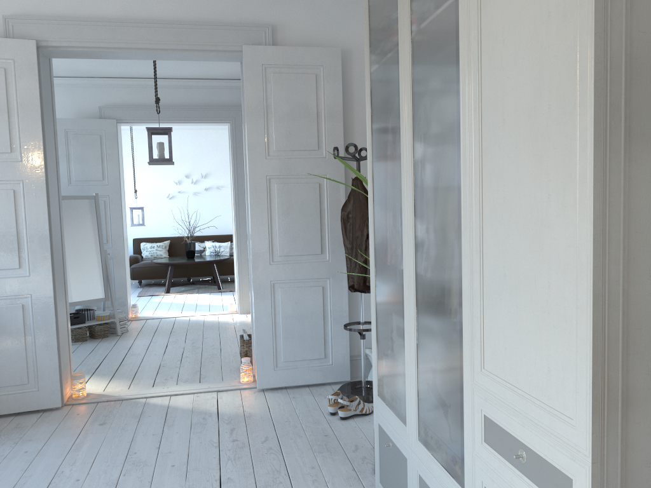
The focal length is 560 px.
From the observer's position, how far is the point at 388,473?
2.29m

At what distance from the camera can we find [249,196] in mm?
3800

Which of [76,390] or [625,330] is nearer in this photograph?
[625,330]

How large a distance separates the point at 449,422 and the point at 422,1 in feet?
9.61

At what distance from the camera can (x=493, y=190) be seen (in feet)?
4.37

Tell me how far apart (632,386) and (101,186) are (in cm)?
631

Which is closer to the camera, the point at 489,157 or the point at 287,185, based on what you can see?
the point at 489,157

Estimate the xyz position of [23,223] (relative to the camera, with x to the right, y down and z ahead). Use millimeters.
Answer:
(-1894, -190, 3532)

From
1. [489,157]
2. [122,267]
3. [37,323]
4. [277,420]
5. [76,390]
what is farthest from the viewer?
[122,267]

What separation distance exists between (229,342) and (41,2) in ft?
10.5

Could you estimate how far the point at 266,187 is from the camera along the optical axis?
12.5 ft

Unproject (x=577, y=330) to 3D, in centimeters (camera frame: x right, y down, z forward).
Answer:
(47, 14, 104)

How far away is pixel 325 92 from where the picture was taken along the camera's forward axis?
3.85m

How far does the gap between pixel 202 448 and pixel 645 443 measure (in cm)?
242

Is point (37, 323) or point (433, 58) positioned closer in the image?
point (37, 323)

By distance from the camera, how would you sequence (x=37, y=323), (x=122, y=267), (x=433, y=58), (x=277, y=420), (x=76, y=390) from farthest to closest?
1. (x=122, y=267)
2. (x=433, y=58)
3. (x=76, y=390)
4. (x=37, y=323)
5. (x=277, y=420)

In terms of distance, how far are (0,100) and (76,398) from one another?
1976 millimetres

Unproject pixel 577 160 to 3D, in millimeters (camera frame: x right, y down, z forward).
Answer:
(455, -170, 1017)

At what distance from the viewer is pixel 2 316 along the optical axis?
11.5 feet

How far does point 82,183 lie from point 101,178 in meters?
0.21

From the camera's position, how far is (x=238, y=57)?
3897mm

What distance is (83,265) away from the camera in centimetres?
577

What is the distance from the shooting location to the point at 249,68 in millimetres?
3740
